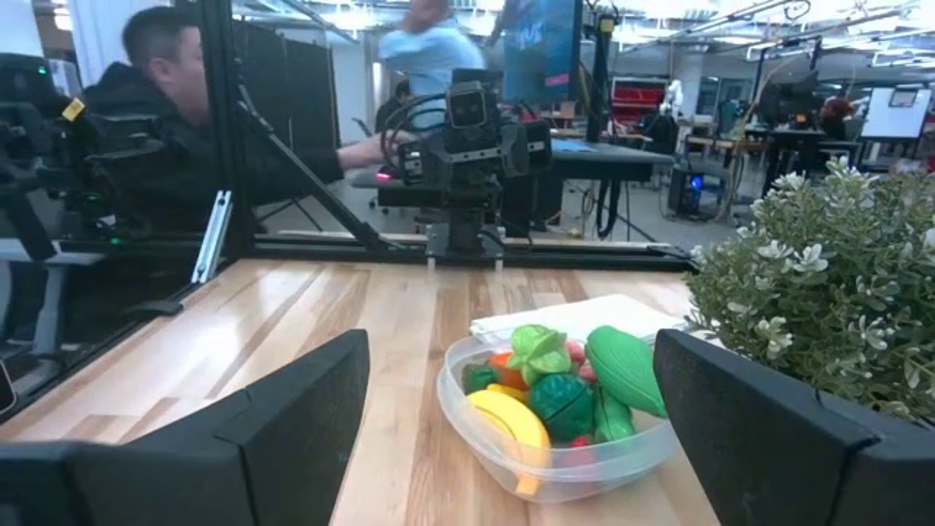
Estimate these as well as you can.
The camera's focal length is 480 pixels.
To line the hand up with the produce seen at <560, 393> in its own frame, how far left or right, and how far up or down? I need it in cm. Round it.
6 centimetres right and 15 centimetres down
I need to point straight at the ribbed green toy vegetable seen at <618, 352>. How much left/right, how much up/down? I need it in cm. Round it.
10 centimetres right and 13 centimetres down
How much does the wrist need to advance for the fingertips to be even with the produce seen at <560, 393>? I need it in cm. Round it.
Roughly 19 centimetres
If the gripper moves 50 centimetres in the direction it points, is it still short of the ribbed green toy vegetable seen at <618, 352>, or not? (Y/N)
N
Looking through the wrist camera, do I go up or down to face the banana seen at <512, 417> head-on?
Down
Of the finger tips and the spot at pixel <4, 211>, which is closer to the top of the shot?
The spot at pixel <4, 211>
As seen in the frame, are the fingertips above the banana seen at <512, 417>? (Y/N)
Y
